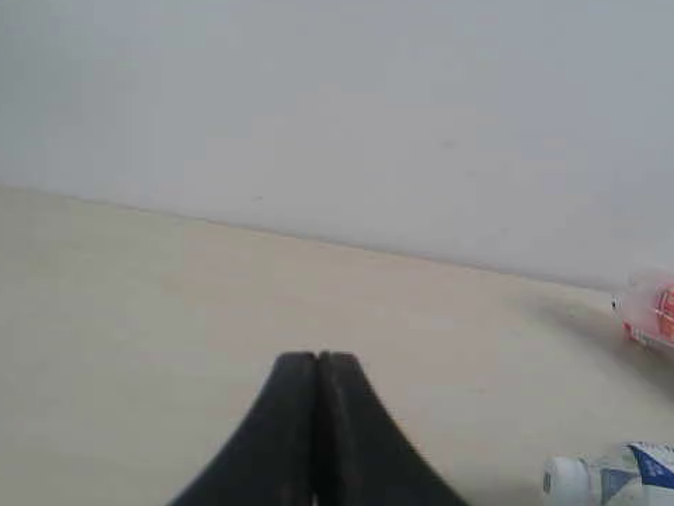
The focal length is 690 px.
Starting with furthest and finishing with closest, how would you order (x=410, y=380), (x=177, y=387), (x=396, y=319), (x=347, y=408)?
(x=396, y=319) > (x=410, y=380) > (x=177, y=387) > (x=347, y=408)

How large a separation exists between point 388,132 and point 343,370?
564mm

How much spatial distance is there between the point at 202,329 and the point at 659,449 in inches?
12.42

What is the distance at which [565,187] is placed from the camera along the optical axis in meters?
0.686

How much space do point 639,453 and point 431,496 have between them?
0.369 metres

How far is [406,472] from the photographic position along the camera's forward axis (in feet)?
0.267

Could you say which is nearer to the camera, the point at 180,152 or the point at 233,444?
the point at 233,444

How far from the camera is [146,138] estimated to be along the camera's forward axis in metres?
0.659

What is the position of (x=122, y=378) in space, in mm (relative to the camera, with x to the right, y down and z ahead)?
(-143, 84, 464)

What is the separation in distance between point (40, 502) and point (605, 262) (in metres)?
0.578

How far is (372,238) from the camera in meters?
0.716

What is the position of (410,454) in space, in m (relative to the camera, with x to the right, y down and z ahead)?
(0.009, 0.025, 0.086)

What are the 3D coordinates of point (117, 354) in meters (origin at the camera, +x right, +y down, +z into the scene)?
(-0.154, 0.071, 0.485)

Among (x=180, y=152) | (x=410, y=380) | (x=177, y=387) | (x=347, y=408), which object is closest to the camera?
(x=347, y=408)

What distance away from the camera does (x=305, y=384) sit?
10.3 centimetres

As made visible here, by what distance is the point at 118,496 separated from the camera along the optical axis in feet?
1.240

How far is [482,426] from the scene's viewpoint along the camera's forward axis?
0.492 m

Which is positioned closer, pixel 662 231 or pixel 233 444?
pixel 233 444

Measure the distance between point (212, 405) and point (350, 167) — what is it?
0.983 ft

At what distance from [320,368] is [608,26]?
0.590m

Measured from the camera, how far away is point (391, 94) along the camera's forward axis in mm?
636

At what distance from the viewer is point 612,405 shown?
54.8cm
